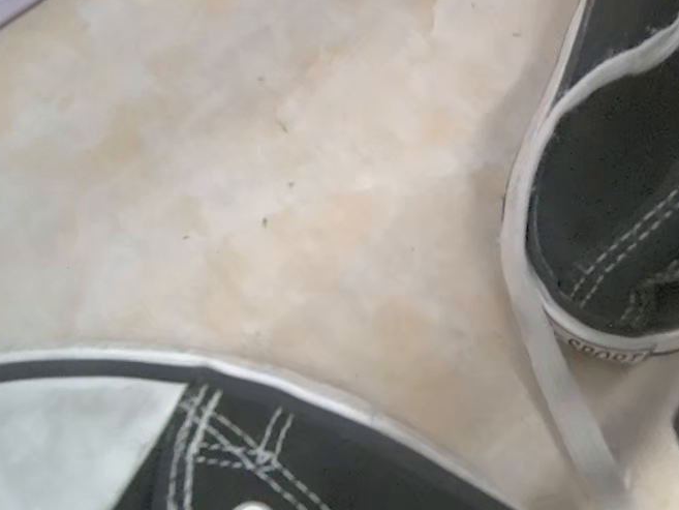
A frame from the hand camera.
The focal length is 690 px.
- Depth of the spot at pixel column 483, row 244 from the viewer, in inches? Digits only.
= 7.1
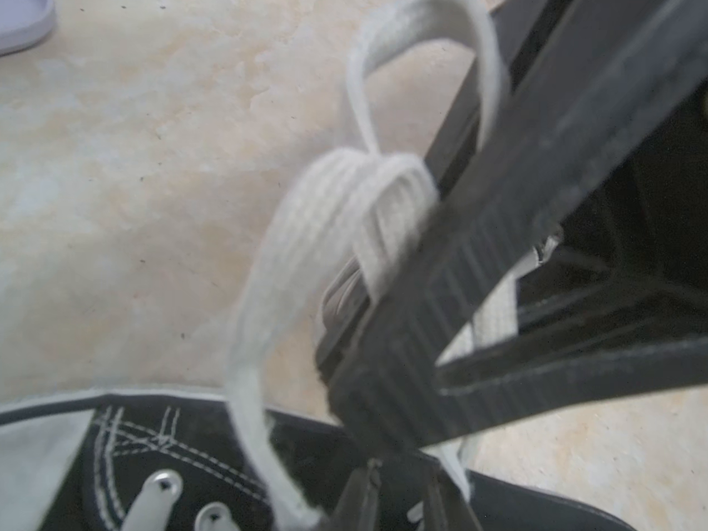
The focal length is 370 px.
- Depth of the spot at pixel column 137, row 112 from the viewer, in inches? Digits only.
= 8.3
